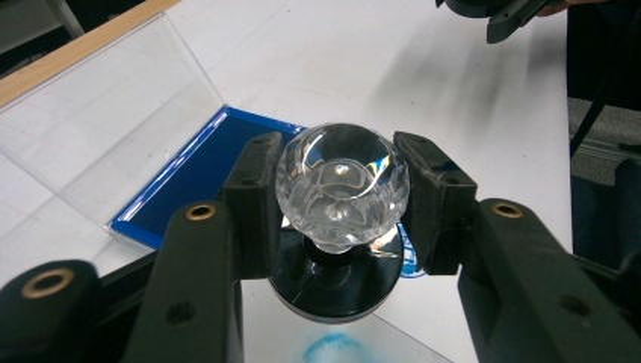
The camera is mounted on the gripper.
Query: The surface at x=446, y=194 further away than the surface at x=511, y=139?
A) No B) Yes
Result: A
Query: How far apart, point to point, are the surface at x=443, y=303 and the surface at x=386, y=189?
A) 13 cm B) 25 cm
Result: A
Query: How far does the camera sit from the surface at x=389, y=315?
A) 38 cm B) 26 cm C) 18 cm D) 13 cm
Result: C
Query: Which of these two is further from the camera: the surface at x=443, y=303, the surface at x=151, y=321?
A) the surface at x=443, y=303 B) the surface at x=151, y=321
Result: A
